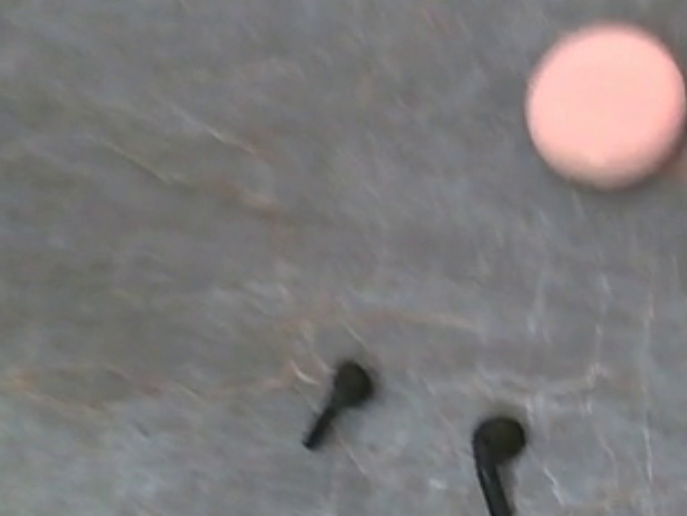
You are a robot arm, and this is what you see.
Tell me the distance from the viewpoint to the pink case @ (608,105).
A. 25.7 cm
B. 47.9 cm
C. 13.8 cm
A. 25.7 cm
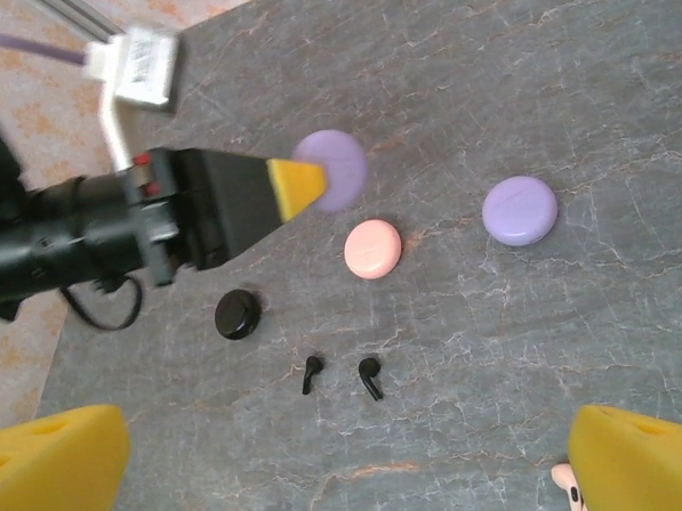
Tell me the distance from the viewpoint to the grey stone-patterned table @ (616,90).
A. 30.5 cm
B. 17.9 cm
A. 30.5 cm
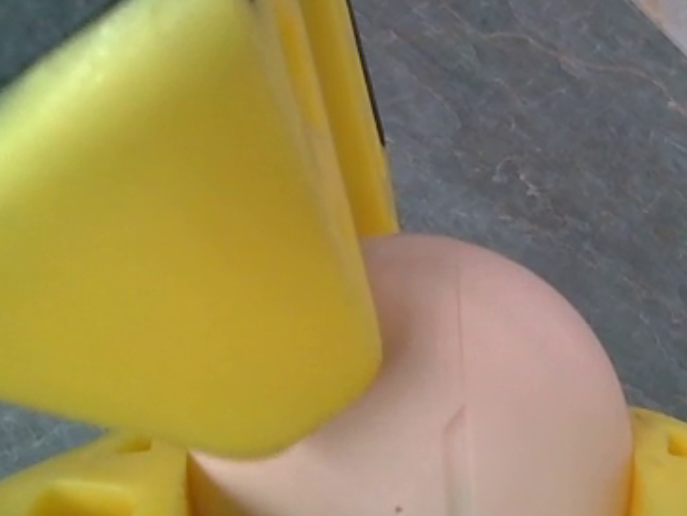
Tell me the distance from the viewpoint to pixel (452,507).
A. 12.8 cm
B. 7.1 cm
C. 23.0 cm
B. 7.1 cm
